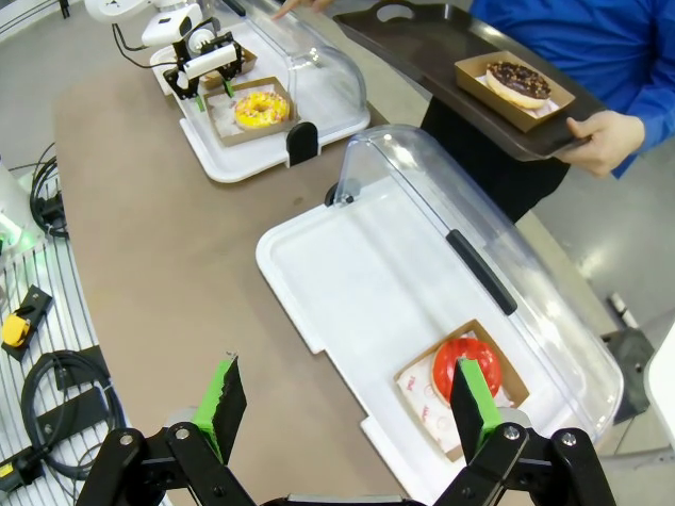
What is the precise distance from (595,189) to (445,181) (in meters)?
2.170

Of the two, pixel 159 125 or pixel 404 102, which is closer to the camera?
pixel 159 125

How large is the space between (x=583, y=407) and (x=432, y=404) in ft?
0.659

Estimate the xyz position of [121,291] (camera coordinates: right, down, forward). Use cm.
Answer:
(-30.7, 5.3, 48.9)

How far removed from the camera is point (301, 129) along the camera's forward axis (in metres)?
0.567

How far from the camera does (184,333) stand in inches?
18.55

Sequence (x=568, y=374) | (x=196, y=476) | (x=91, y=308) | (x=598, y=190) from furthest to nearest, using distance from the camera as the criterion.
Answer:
1. (x=598, y=190)
2. (x=91, y=308)
3. (x=568, y=374)
4. (x=196, y=476)

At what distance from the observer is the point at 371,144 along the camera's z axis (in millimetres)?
406

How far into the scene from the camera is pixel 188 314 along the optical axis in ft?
1.589

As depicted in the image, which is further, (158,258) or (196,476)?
(158,258)

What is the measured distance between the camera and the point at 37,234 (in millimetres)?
653

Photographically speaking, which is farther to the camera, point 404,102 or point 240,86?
point 404,102

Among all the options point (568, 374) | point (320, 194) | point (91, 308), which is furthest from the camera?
point (320, 194)

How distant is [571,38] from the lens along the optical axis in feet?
1.511

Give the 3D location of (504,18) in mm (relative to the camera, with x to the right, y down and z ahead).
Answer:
(280, -398, 526)

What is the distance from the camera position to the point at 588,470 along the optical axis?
70 millimetres

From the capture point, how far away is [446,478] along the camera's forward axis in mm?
406

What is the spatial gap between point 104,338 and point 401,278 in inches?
16.70

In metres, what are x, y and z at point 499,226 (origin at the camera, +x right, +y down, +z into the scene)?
(0.165, -0.028, 0.368)

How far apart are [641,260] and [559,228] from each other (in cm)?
64.2

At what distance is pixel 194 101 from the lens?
66.7cm

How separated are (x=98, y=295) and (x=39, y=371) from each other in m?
0.251

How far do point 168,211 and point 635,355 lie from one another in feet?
4.823
